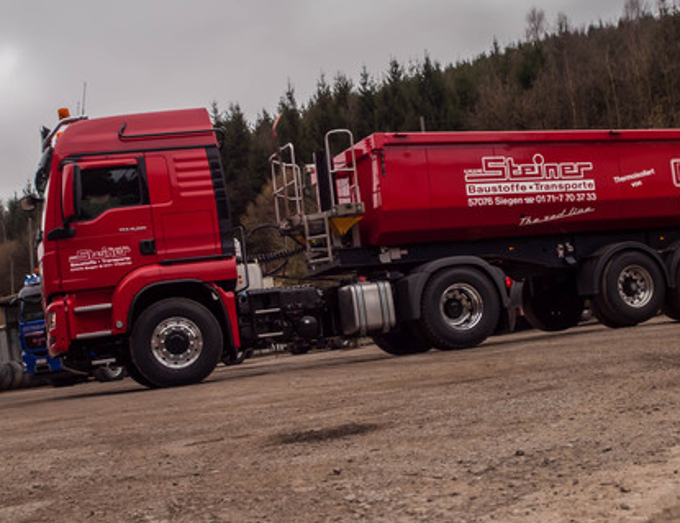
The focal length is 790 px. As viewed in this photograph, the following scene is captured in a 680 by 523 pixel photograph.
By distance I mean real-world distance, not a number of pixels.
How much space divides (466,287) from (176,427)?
6.08m

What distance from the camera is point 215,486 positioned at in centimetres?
339

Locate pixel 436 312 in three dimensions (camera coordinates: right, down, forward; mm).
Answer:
(1302, 683, 10602)

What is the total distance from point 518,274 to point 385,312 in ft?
8.62

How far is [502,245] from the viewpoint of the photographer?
38.2 ft

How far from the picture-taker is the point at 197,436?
495 cm

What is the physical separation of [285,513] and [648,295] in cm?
1023

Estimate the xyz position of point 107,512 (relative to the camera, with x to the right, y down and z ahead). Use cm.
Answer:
(-89, 96, 309)

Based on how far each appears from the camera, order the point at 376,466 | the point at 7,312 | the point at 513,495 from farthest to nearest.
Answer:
1. the point at 7,312
2. the point at 376,466
3. the point at 513,495

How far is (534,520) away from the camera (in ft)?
7.90

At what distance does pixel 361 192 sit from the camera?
36.1 feet

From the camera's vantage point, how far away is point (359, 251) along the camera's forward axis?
11177 mm

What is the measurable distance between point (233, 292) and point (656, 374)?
5.81 metres

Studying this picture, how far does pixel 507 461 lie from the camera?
10.8 feet

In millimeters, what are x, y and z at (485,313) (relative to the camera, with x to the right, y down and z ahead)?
(2012, 723, 10828)

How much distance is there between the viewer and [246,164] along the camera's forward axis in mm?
62331

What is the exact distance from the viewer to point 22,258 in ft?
250

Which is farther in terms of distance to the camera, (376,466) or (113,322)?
(113,322)

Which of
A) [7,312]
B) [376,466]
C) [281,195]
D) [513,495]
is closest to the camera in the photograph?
[513,495]

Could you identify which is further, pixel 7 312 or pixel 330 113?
pixel 330 113

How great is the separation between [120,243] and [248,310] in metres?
1.85

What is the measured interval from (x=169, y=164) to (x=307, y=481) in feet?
22.9

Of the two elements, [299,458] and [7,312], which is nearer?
[299,458]
